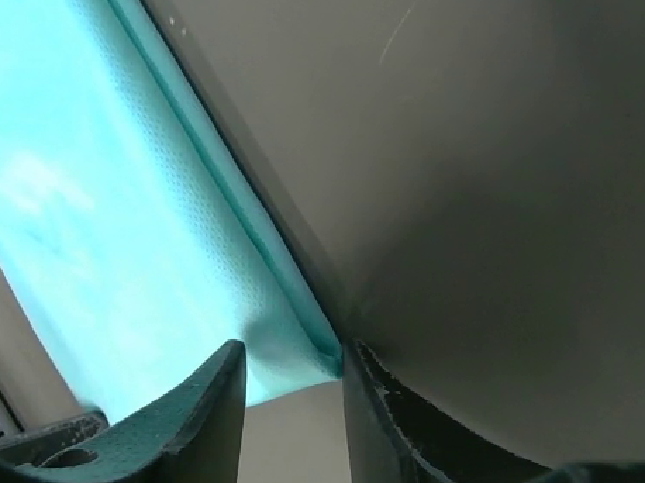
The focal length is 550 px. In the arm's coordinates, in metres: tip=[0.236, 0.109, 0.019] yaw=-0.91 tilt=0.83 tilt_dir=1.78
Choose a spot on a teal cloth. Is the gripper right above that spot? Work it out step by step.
Teal cloth: at (21, 55)
Spot straight below the gripper: (294, 349)
Error right in the image: about -0.114 m
Error up in the image: about 0.062 m
Image right, in the arm's axes = (cos(yaw), sin(yaw)) = (cos(-0.91), sin(-0.91)) = (0.614, -0.790)
Image up, in the arm's axes = (-sin(yaw), cos(yaw)) = (0.790, 0.614)
Move = error right * image right + error up * image up = -0.114 * (0.614, -0.790) + 0.062 * (0.790, 0.614) = (-0.021, 0.128) m
Target = tip + move = (0.236, 0.109) + (-0.021, 0.128) = (0.215, 0.237) m
Distance to move = sqrt((-0.021)^2 + 0.128^2) = 0.130 m
Lined up (within 0.02 m)? 0.130 >= 0.02, so no
